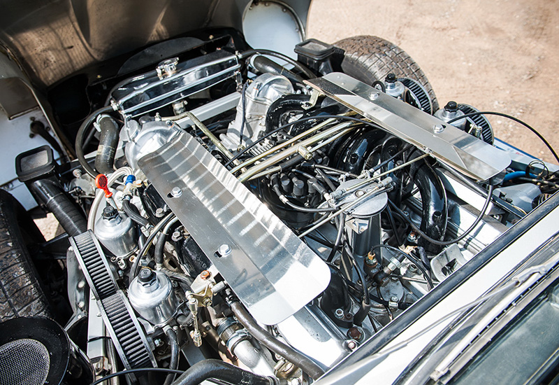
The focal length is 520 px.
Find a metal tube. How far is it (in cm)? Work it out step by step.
Location: (291, 151)
Edges: (238, 178), (351, 122)
Apparent size = √((351 - 238)² + (178 - 122)²) = 126 px
True size ≈ 27.1 cm
Depth = focal length · true size / apparent size = 520 · 27.1 / 126 = 111.8 cm
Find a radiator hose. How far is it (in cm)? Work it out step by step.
Location: (107, 145)
Edges: (104, 173), (110, 116)
Apparent size = √((110 - 104)² + (173 - 116)²) = 57 px
True size ≈ 14.7 cm
Depth = focal length · true size / apparent size = 520 · 14.7 / 57 = 134.1 cm
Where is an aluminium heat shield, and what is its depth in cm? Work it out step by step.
Location: (415, 127)
Edges: (305, 80), (503, 170)
Apparent size = √((503 - 305)² + (170 - 80)²) = 217 px
True size ≈ 47.0 cm
Depth = focal length · true size / apparent size = 520 · 47.0 / 217 = 112.6 cm
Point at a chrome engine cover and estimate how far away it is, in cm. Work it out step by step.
Location: (236, 232)
Edges: (159, 149), (305, 304)
Apparent size = √((305 - 159)² + (304 - 149)²) = 213 px
True size ≈ 40.8 cm
Depth = focal length · true size / apparent size = 520 · 40.8 / 213 = 99.6 cm
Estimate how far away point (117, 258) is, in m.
1.182
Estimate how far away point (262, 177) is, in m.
1.152
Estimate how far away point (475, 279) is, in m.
0.865
